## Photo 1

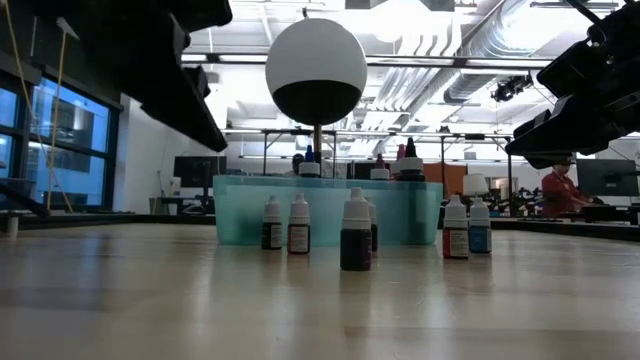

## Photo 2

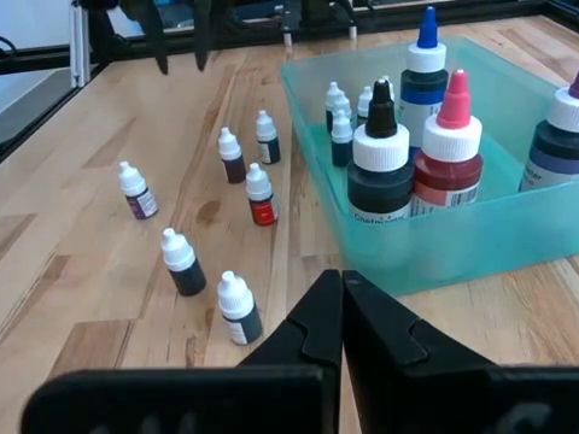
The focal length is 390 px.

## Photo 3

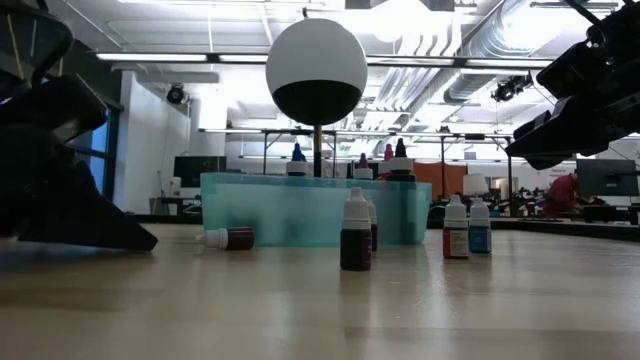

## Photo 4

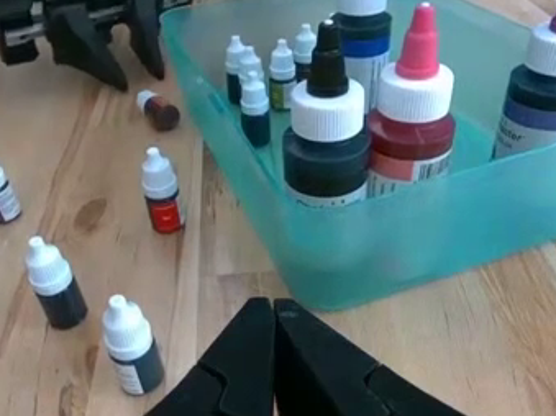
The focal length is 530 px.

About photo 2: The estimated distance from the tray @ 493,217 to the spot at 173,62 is 590 mm.
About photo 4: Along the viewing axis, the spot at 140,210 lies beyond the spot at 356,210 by 110 mm.
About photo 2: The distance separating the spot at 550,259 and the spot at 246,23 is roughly 583 mm.
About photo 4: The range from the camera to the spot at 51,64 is 485 mm.
